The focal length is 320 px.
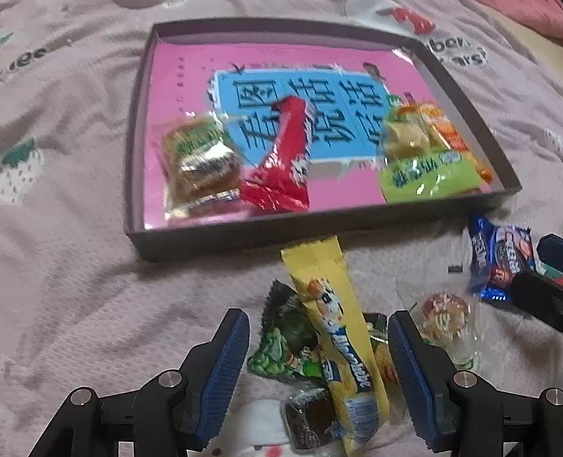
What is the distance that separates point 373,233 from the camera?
210mm

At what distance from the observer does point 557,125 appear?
1.077ft

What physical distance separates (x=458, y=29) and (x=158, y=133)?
49.7 cm

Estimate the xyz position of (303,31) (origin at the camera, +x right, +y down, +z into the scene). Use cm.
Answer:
(1.7, -20.8, 29.1)

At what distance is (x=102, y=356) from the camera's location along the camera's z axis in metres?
0.142

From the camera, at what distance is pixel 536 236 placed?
0.748ft

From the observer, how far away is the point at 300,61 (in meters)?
0.285

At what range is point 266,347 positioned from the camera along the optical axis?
15.8cm

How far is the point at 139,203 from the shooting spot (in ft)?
0.589

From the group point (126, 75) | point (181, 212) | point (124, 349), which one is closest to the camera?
point (124, 349)

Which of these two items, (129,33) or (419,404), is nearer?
(419,404)

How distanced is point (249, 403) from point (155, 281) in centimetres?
8.4

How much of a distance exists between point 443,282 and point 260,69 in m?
0.239

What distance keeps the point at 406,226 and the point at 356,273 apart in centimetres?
5.8

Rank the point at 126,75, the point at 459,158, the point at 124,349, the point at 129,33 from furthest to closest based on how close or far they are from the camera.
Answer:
the point at 129,33, the point at 126,75, the point at 459,158, the point at 124,349

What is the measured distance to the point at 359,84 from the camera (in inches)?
11.18

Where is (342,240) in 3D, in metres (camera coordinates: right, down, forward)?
(0.039, 0.008, 0.202)

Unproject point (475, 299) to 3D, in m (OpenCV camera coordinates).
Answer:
(0.139, 0.052, 0.197)

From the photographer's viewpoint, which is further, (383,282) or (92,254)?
(383,282)

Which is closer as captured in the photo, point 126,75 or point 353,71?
point 126,75

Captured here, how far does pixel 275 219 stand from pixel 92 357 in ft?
0.416

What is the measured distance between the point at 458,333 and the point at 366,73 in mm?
263

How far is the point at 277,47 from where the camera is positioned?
0.290 metres
